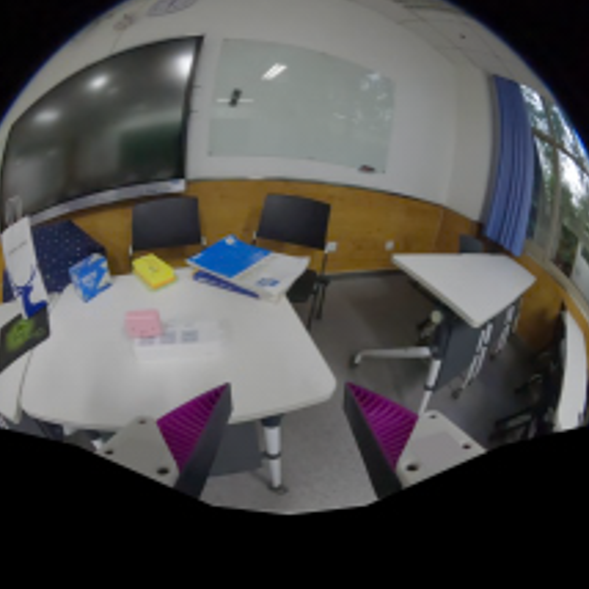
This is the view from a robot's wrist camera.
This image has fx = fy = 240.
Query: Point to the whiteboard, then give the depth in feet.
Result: [298, 105], 4.3 ft
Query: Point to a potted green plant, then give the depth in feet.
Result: Potted green plant not visible
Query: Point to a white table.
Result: [174, 370]
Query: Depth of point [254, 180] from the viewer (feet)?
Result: 5.0
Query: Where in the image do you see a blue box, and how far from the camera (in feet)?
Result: [92, 279], 1.6 ft
